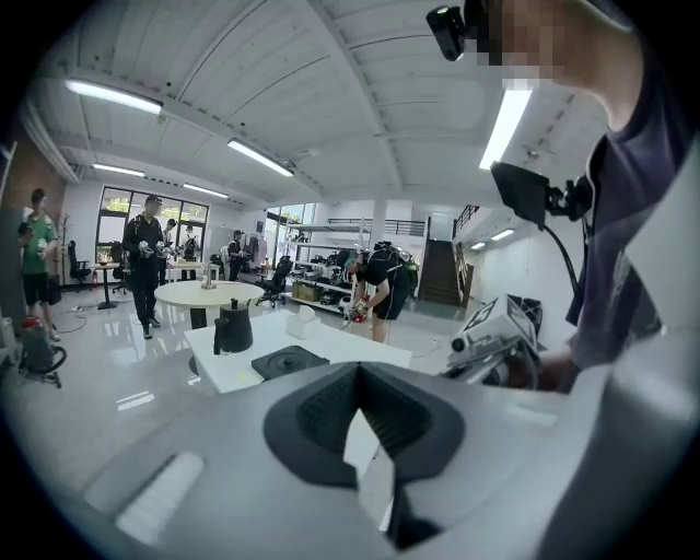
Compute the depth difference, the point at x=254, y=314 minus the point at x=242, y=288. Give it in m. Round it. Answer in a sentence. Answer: Depth difference is 1.3 meters.
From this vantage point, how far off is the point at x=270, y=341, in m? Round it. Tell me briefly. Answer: 0.6 meters or so.
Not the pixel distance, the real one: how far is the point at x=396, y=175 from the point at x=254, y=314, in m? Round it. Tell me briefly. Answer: Estimated: 3.5 meters.
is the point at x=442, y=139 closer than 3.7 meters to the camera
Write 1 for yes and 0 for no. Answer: 1
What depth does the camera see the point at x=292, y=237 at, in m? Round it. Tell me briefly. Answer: Depth: 3.9 meters.
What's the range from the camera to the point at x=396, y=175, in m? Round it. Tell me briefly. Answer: 2.5 meters or so.
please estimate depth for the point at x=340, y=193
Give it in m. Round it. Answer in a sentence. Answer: The depth is 3.7 meters.
